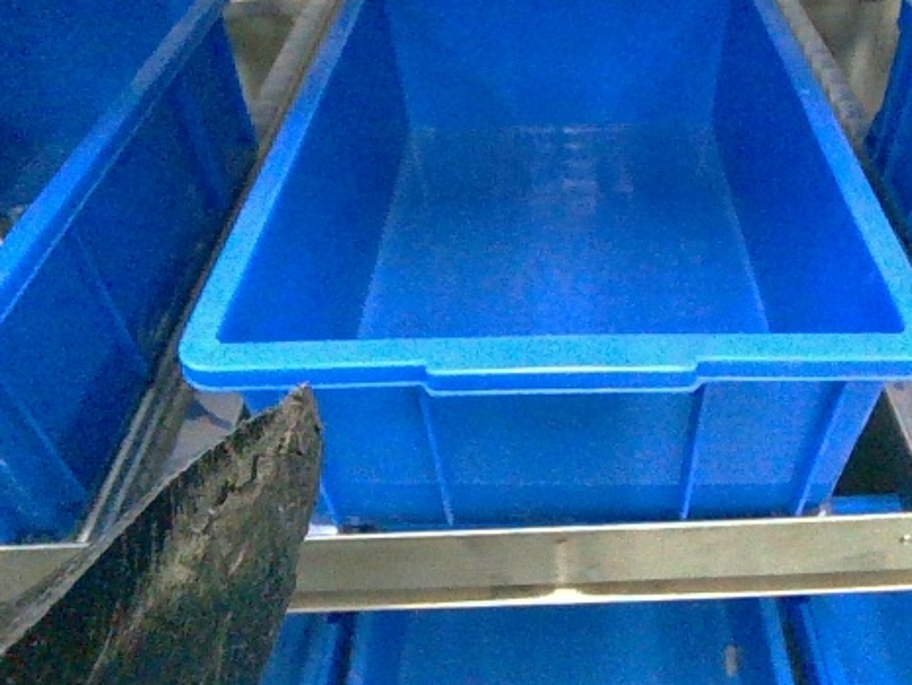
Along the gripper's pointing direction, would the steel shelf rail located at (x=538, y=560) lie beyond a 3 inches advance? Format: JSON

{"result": true}

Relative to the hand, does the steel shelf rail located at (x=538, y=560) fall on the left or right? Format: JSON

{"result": "left"}

